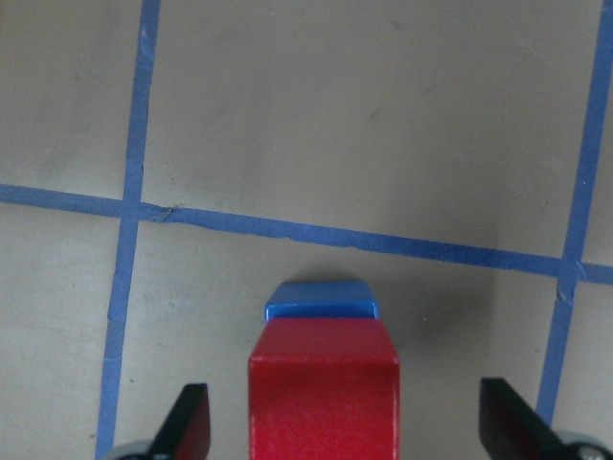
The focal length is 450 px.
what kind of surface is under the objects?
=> it's a flat, greyish-brown surface with blue lines crossing it in a grid.
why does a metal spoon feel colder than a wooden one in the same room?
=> metal conducts heat away from your hand faster than wood does.
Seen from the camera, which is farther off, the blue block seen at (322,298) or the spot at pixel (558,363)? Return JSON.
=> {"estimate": "spot at pixel (558,363)"}
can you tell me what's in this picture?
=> a red block sits in front of or on top of a blue one, between two dark gripper fingers, over a greyish surface marked with a grid of blue lines.
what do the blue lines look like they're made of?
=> they look like strips of blue tape.
